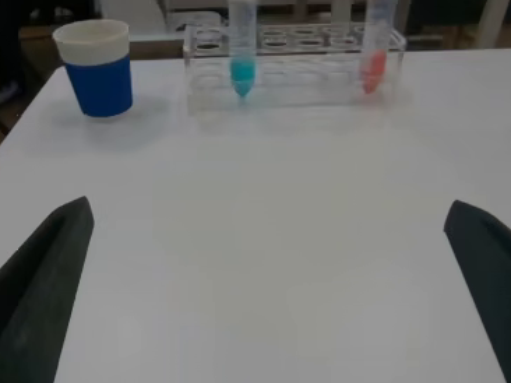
### For my lab report, what is the width of the blue-and-white paper cup at pixel (106,91) (mm)? A rough figure will do. Tell me briefly.
I'd estimate 63 mm.

### The blue-and-white paper cup at pixel (106,91) — how long is it (mm)? A rough figure will do. Tell me briefly.
Estimated 104 mm.

